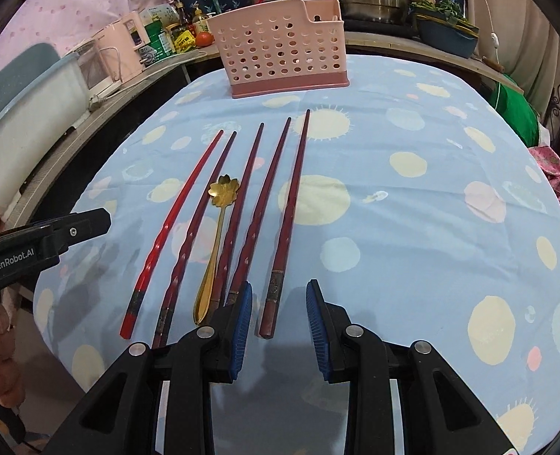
Q: Need the closer of the blue spotted tablecloth at pixel (407, 242) and point (148, 269) to the camera.
A: The blue spotted tablecloth at pixel (407, 242) is the nearer one.
Q: Using depth, how far is the blue spotted tablecloth at pixel (407, 242) from point (183, 205)?
A: Somewhere around 18.2 centimetres.
Q: Depth of the gold flower-shaped spoon at pixel (224, 190) from the viewer?
A: It's roughly 18.1 centimetres from the lens.
Q: How far away from the viewer does the pink perforated holder at pixel (281, 57) sit?
A: It's 25.8 centimetres away.
Q: Is point (189, 45) less than 120 centimetres out from the lens? True or false?
A: true
